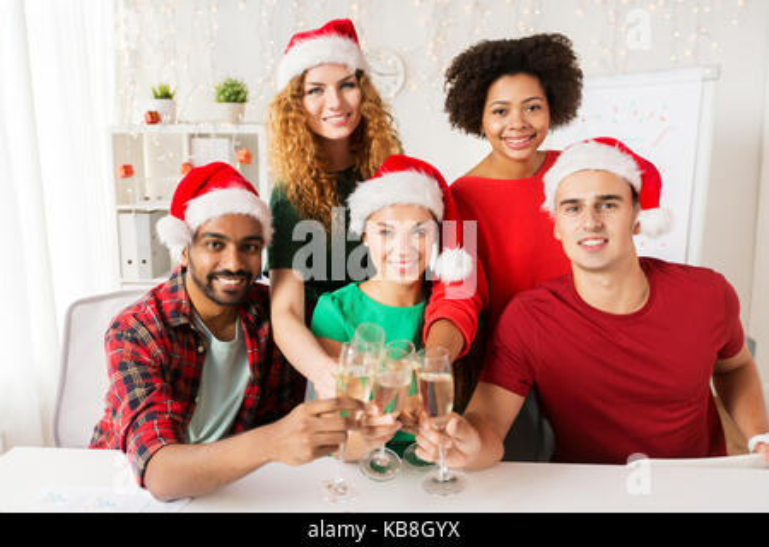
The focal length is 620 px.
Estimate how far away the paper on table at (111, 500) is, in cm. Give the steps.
Edges: (34, 502), (190, 502)
True span ≈ 29.0 cm
Span in pixels = 190 - 34 = 156 px
Depth = focal length × true span / span in pixels = 620 × 29.0 / 156 = 115.3 cm
